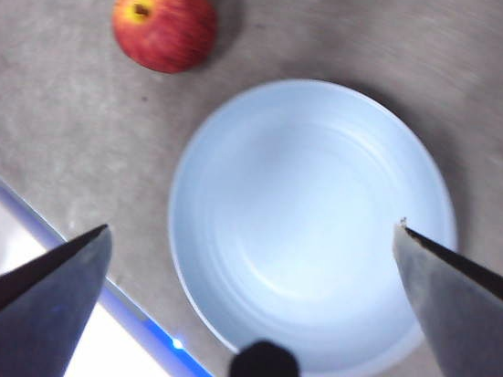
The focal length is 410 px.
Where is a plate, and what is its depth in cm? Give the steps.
Location: (314, 225)
Opposite edges: (267, 339), (360, 93)
Span in pixels = √((360 - 267)² + (339 - 93)²) = 263 px
Physical span ≈ 18.9 cm
Distance from the camera = focal length · physical span / span in pixels = 410 · 18.9 / 263 = 29.5 cm
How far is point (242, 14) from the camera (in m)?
0.34
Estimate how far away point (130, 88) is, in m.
0.37
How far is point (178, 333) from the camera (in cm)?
34.1
